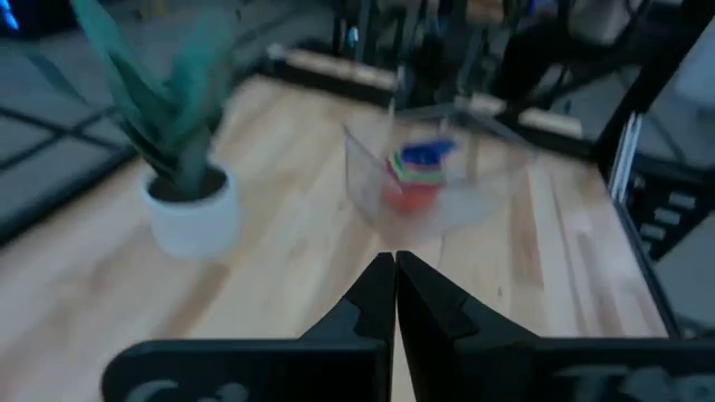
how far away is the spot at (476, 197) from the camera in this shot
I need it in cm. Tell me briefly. Roughly 55.6 centimetres from the viewpoint.
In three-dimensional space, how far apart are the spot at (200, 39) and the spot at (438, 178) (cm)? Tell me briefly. Close to 31.6 centimetres.
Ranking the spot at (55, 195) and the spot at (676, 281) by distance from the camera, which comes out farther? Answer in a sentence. That's the spot at (676, 281).
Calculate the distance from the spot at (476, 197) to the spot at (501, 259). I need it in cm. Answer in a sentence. My estimate is 12.3 centimetres.
